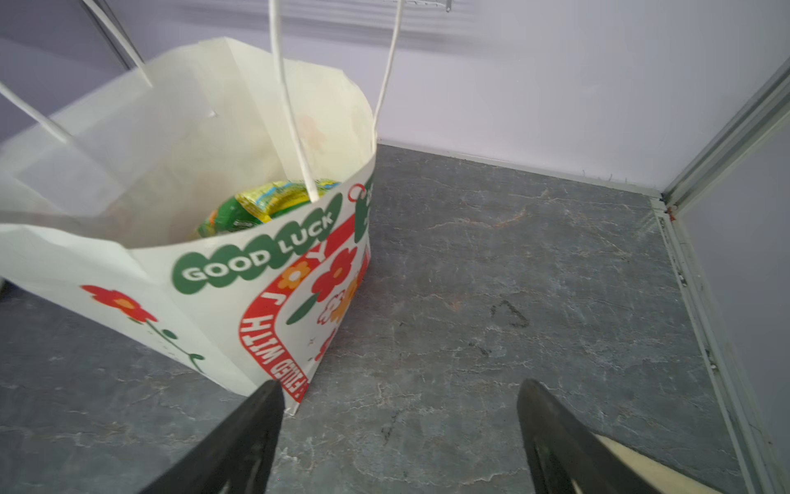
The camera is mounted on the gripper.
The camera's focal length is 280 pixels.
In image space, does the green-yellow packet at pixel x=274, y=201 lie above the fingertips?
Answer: Yes
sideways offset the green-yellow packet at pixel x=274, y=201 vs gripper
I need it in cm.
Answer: Left: 9.1 cm
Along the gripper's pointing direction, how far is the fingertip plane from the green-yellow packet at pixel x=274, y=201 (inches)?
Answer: 5.4 in
